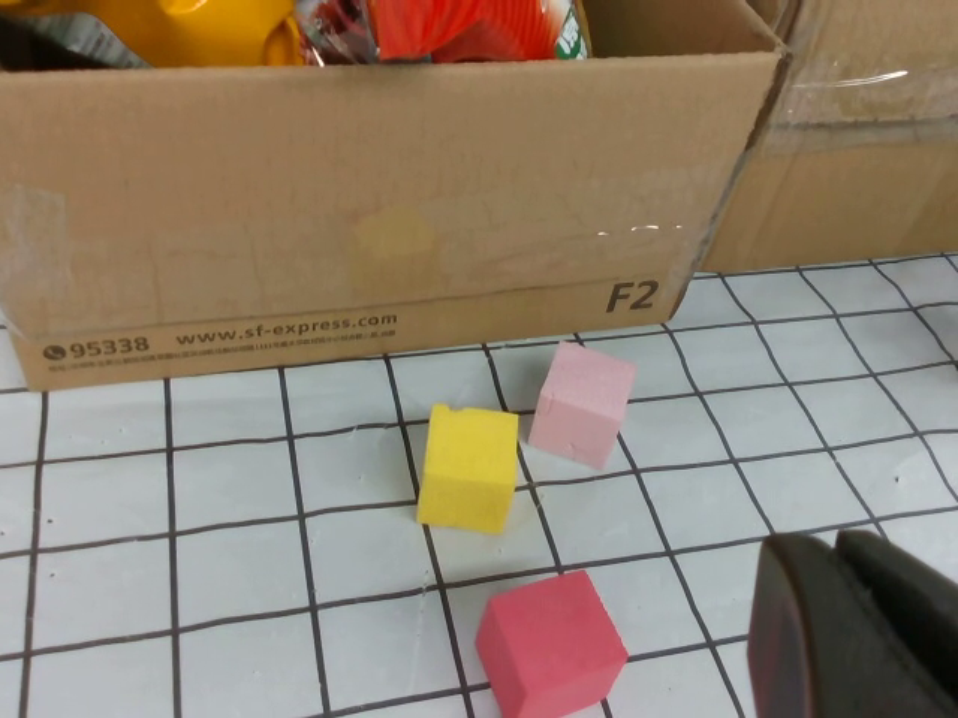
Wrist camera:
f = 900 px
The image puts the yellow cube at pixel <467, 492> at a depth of 36.4 cm.
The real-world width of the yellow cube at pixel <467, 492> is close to 3.7 cm.
